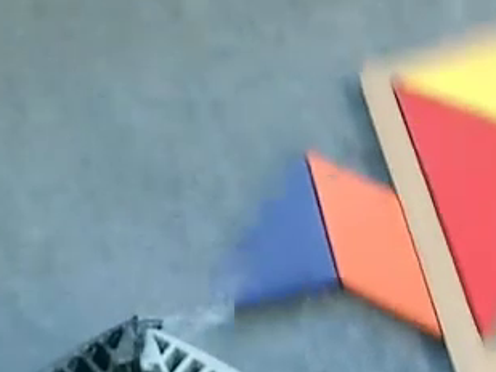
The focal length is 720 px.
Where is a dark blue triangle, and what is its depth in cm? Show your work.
Pixel: (284, 257)
Edges: (241, 242), (322, 221)
Apparent size = √((322 − 241)² + (242 − 221)²) = 84 px
Actual size ≈ 2.9 cm
Depth = focal length × actual size ÷ apparent size = 720 × 2.9 ÷ 84 = 24.9 cm
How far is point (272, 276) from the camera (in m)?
0.24
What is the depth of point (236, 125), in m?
0.28
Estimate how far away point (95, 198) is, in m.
0.28
